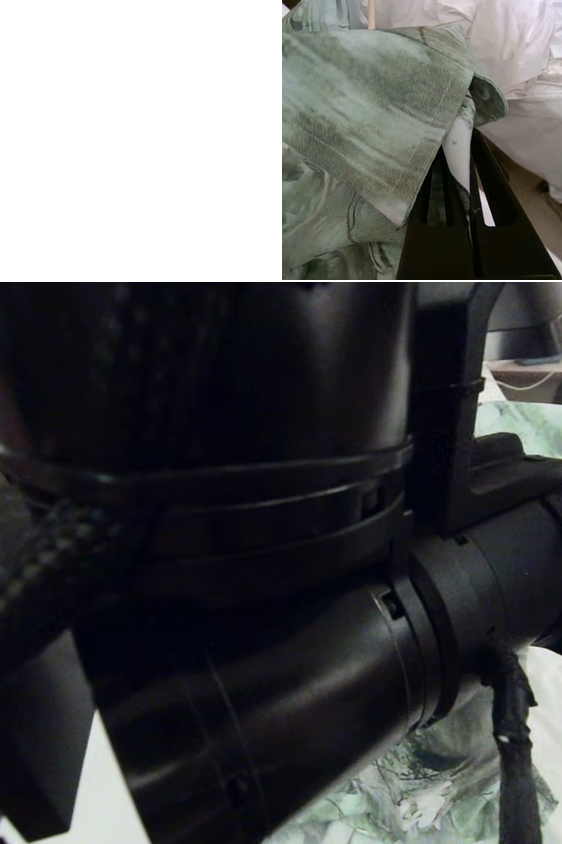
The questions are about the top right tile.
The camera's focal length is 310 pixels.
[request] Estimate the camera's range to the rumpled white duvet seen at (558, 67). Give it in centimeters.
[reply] The distance from the camera to the rumpled white duvet seen at (558, 67) is 97.9 centimeters.
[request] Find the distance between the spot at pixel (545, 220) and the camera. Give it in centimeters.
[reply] From where the picture was taken, the spot at pixel (545, 220) is about 136.6 centimeters away.
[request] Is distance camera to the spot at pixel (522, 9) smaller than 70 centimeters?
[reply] no
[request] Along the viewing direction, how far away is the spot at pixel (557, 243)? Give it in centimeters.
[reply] The spot at pixel (557, 243) lies at roughly 131.2 centimeters from the camera.
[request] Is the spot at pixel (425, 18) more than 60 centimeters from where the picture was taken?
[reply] yes
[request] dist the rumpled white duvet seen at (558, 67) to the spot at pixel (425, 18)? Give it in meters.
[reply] distance from the rumpled white duvet seen at (558, 67) to the spot at pixel (425, 18) is roughly 0.459 meters
